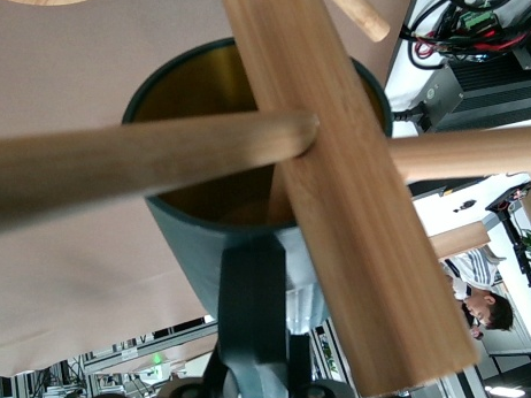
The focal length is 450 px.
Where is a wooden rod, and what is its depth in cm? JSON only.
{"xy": [403, 335], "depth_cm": 7.9}
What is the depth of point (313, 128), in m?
0.088
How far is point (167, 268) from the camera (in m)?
1.003
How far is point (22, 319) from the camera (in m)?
1.012
